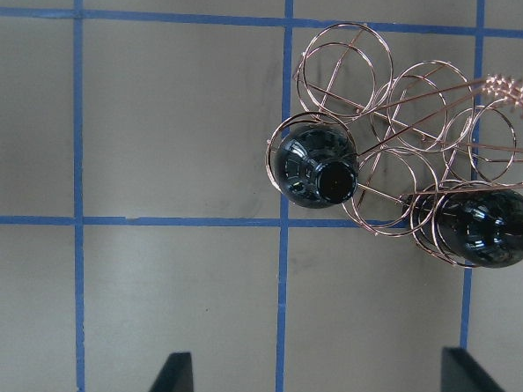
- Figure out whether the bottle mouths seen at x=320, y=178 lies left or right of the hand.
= right
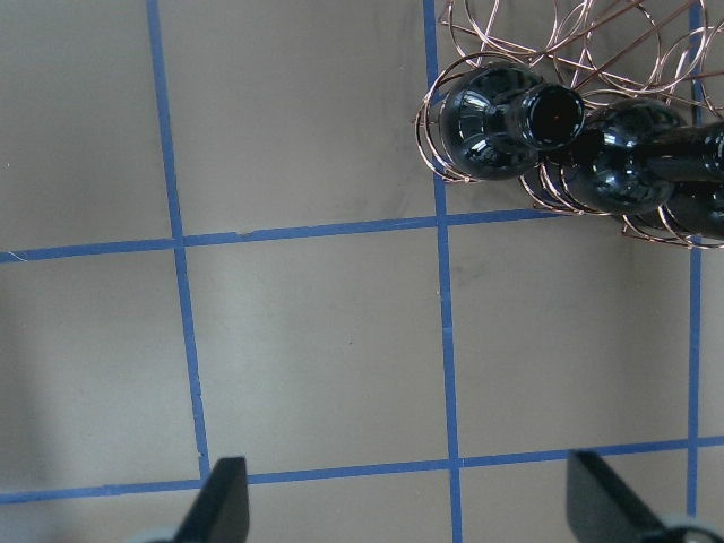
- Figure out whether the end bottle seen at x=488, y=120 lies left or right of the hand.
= right
